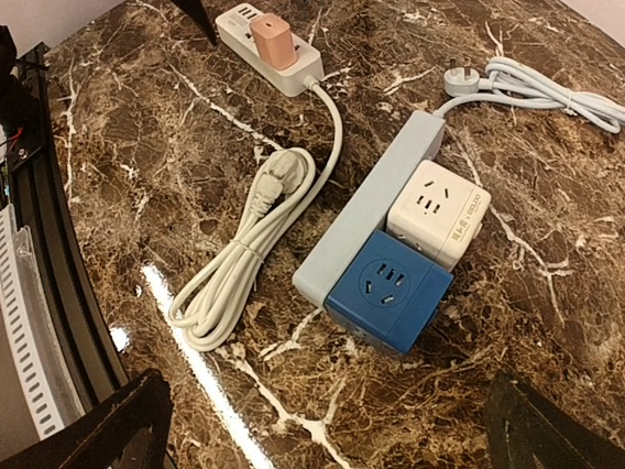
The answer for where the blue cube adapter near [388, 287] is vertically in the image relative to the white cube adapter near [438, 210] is down.
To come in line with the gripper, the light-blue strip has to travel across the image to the left.
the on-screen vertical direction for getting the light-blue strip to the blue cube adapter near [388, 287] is down
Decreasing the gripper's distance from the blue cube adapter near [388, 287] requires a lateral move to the right.
